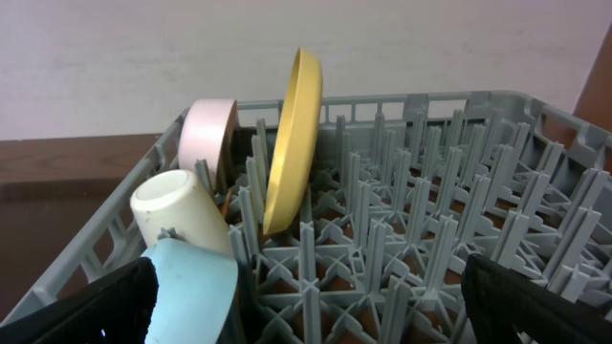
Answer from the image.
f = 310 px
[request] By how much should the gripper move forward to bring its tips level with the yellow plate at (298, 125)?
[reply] Roughly 14.4 cm
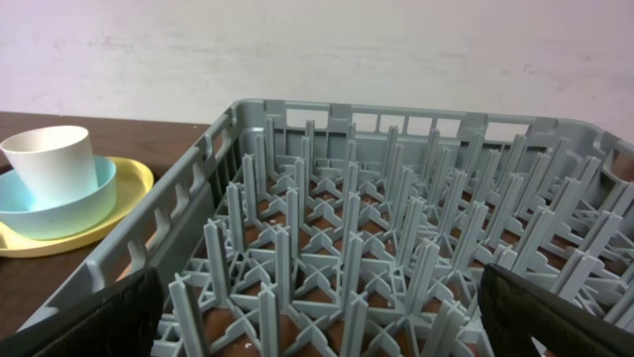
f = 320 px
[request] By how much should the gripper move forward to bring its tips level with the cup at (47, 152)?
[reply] Roughly 21.5 cm
